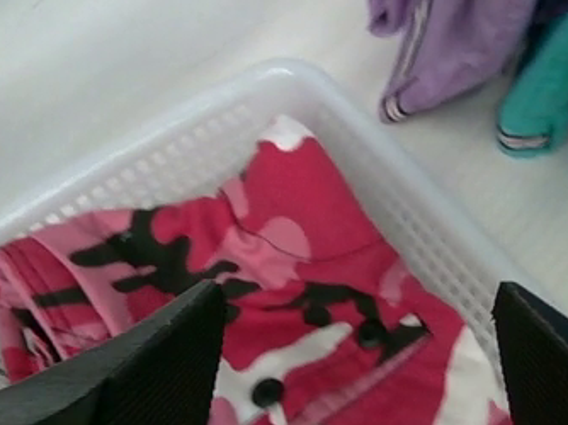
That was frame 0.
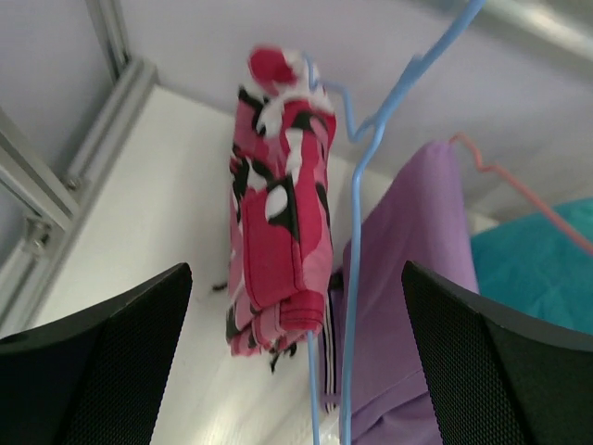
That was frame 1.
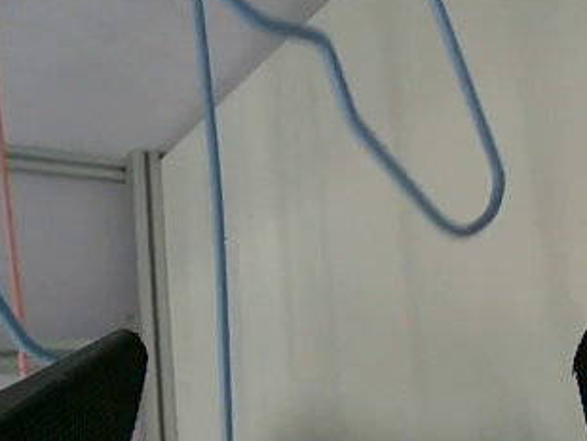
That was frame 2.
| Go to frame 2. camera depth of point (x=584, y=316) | 443 millimetres. |
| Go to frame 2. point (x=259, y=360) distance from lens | 808 millimetres. |
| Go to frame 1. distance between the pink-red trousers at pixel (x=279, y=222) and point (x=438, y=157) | 182 millimetres. |
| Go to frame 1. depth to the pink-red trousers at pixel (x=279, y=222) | 289 millimetres. |
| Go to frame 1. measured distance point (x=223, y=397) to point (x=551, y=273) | 428 millimetres. |
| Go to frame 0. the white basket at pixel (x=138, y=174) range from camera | 426 millimetres. |
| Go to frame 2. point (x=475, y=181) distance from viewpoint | 539 millimetres. |
